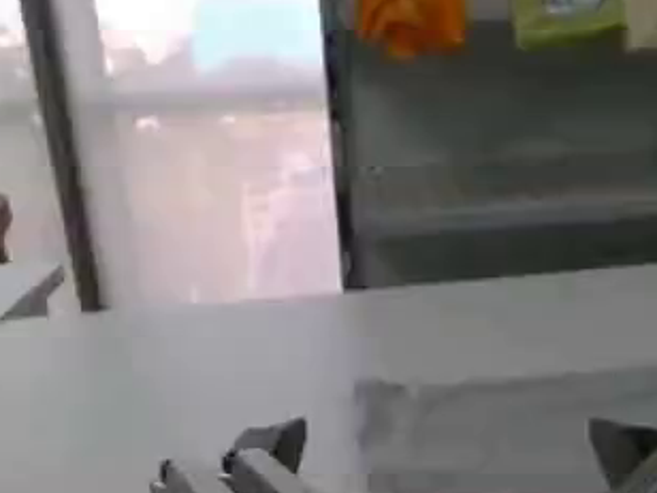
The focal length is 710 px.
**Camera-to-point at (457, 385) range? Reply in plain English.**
The point at (457, 385) sits about 0.52 m away.

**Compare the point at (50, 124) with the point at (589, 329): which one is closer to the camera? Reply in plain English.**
The point at (589, 329) is nearer.

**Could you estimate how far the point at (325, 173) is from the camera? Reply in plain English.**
Close to 1.83 m.

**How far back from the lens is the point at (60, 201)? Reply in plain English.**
1.90 m, roughly.

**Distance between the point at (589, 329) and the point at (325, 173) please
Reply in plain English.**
Estimated: 1.29 m.

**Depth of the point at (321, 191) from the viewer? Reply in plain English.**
Close to 1.85 m.

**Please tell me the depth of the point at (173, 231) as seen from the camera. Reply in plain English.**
It's roughly 1.92 m from the lens.

